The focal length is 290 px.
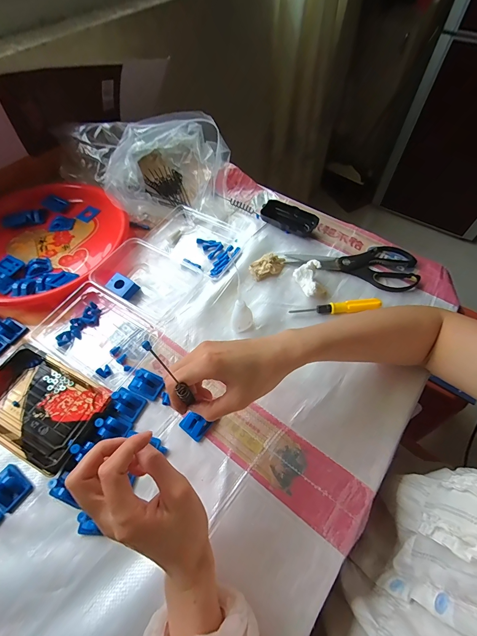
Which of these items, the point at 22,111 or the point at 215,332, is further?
the point at 22,111

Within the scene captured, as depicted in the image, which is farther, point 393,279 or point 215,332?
point 393,279

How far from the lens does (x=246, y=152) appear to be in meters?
1.613

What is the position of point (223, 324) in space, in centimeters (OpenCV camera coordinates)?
(-2.4, 1.0, 46.7)

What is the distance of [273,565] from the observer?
1.012ft

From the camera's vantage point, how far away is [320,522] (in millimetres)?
326

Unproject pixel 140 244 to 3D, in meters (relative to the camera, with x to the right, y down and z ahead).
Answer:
(-0.174, -0.131, 0.526)

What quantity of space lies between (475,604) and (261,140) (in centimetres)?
169.9

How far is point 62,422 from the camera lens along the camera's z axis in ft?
1.270

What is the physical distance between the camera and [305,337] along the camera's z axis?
0.323m

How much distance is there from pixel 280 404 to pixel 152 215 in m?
0.446

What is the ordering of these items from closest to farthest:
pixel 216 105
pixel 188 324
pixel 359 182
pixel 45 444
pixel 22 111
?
pixel 45 444 → pixel 188 324 → pixel 22 111 → pixel 216 105 → pixel 359 182

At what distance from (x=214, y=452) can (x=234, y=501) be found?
0.060m

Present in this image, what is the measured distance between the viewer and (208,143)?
59.8 cm

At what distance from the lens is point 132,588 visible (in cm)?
30.0

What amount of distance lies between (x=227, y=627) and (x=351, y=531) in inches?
6.39

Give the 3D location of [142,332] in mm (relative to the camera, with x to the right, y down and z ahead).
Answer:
(-150, 22, 459)

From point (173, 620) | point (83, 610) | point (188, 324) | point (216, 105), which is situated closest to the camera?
point (173, 620)

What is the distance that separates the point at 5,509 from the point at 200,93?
5.397ft

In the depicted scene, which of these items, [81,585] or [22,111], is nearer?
[81,585]

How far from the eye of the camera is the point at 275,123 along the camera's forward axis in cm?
138.1

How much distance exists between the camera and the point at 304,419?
389 mm

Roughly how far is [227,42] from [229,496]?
154.9 centimetres
